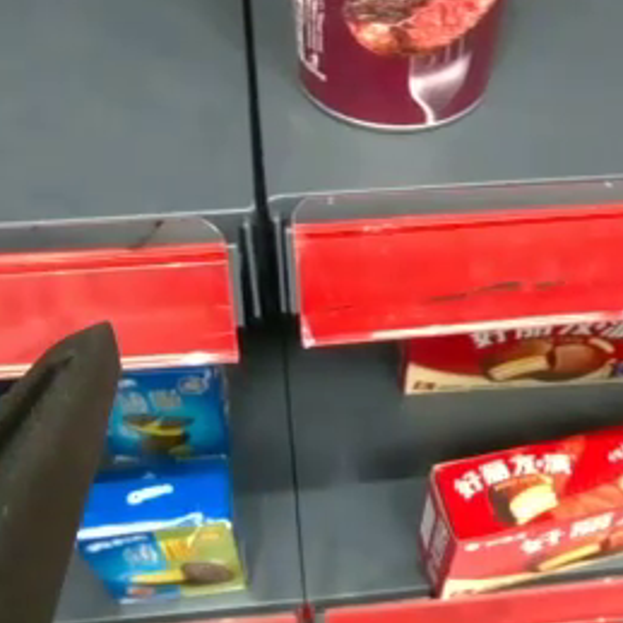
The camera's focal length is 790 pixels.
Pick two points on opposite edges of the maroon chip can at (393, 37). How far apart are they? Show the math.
Physical span: about 6.3 cm
Opposite edges: (297, 37), (496, 37)
Span in the image = 496 - 297 = 199 px
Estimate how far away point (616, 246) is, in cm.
25.4
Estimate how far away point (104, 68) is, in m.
0.276
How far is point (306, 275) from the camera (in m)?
0.247
